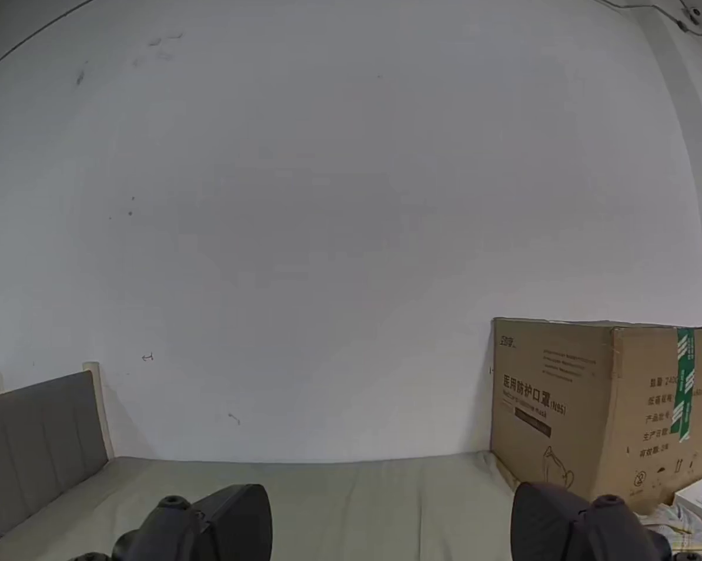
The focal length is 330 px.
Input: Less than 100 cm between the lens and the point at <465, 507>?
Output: Yes
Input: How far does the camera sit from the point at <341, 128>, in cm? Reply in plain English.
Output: 116.1 cm or so.
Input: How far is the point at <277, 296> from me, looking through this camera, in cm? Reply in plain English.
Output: Depth: 110.4 cm.
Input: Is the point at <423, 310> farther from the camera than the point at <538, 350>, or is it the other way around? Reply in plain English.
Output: Farther: the point at <423, 310>
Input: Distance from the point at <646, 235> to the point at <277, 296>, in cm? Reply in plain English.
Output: Straight line: 158.0 cm.
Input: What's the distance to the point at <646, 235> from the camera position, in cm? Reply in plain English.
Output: It's 110.6 cm away.
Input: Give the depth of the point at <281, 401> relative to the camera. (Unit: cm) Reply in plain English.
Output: About 107.0 cm.
